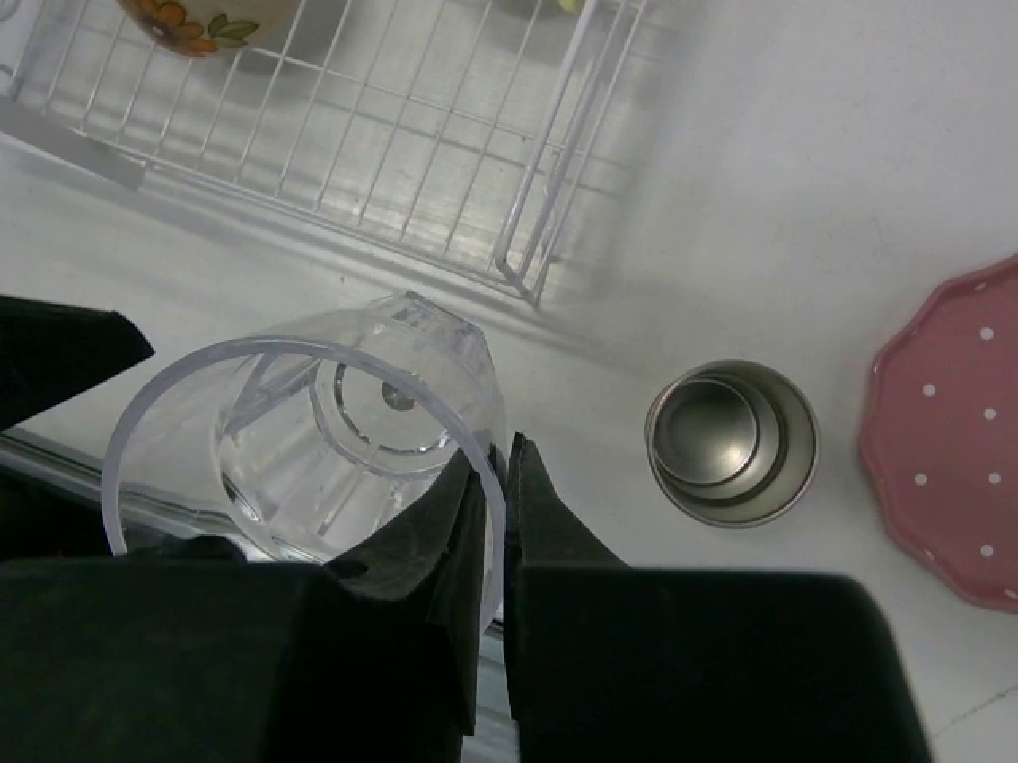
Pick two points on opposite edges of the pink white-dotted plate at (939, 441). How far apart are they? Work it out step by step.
Actual size ≈ 15.6 cm
Edges: (939, 288), (939, 574)
Size in pixels = 574 - 288 = 286 px
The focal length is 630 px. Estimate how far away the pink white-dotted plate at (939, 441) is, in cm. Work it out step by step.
Distance = focal length · actual size / size in pixels = 630 · 15.6 / 286 = 34.4 cm
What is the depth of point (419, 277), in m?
0.392
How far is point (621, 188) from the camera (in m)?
0.378
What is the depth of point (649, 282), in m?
0.375
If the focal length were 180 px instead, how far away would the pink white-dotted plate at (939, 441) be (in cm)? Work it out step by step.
Distance = focal length · actual size / size in pixels = 180 · 15.6 / 286 = 9.8 cm
